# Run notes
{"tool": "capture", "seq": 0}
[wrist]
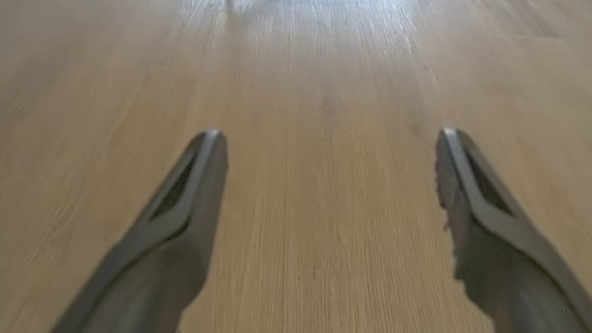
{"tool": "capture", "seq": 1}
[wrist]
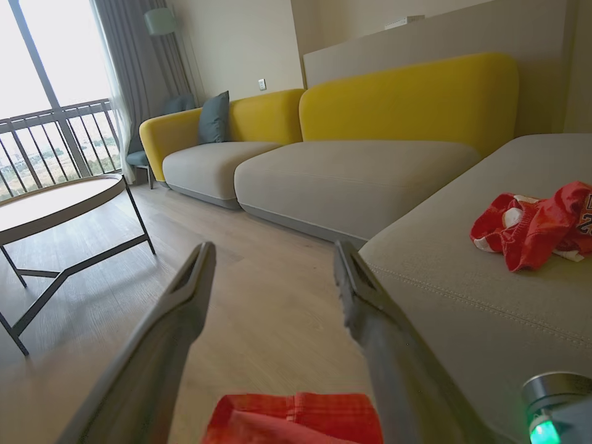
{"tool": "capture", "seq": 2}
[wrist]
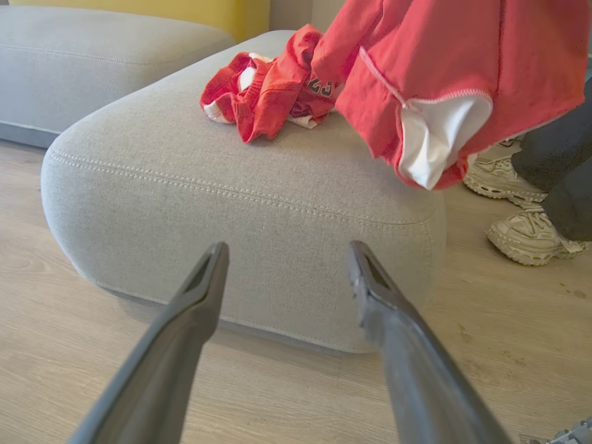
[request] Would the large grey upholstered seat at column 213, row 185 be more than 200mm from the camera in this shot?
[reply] Yes
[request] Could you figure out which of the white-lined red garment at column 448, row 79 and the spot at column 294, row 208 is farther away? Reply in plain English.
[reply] Looking at the white-lined red garment at column 448, row 79 and the spot at column 294, row 208, the one further back is the spot at column 294, row 208.
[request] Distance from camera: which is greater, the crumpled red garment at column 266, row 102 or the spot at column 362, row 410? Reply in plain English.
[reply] As for the crumpled red garment at column 266, row 102 and the spot at column 362, row 410, the farther away is the spot at column 362, row 410.
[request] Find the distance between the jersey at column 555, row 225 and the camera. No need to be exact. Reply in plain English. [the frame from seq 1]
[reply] From the lens, the jersey at column 555, row 225 is about 439mm away.
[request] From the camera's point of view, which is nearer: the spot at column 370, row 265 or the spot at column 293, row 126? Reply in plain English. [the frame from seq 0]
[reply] Of the spot at column 370, row 265 and the spot at column 293, row 126, nearest the camera position is the spot at column 370, row 265.
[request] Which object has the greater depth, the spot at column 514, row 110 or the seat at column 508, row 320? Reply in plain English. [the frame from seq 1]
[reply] Between the spot at column 514, row 110 and the seat at column 508, row 320, the greater distance from the camera belongs to the spot at column 514, row 110.
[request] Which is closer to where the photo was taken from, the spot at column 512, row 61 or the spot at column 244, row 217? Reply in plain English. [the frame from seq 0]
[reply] Checking the spot at column 512, row 61 against the spot at column 244, row 217, the one with less depth is the spot at column 244, row 217.
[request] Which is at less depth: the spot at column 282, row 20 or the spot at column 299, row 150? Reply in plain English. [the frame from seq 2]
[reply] Of the spot at column 282, row 20 and the spot at column 299, row 150, the shallower in depth is the spot at column 299, row 150.
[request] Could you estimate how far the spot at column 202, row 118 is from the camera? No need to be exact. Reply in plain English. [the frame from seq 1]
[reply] Along the camera's viewing axis, the spot at column 202, row 118 is 2592mm out.
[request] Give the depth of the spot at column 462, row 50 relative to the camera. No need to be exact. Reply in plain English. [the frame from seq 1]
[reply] The spot at column 462, row 50 lies at roughly 1339mm from the camera.
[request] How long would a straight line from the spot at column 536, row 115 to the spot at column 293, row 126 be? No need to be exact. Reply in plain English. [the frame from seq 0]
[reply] The direct distance between the spot at column 536, row 115 and the spot at column 293, row 126 works out to 491mm.
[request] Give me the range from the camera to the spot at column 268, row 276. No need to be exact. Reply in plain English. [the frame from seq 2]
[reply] The camera is separated from the spot at column 268, row 276 by 384mm.
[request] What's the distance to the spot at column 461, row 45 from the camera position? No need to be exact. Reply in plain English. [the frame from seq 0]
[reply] The distance between the lens and the spot at column 461, row 45 is 1225mm.
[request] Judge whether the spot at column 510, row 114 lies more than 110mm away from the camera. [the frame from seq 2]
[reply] Yes
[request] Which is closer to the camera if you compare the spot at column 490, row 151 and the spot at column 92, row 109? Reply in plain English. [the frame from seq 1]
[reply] Of the spot at column 490, row 151 and the spot at column 92, row 109, nearest the camera position is the spot at column 490, row 151.
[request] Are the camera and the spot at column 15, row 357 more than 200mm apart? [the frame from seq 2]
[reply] Yes
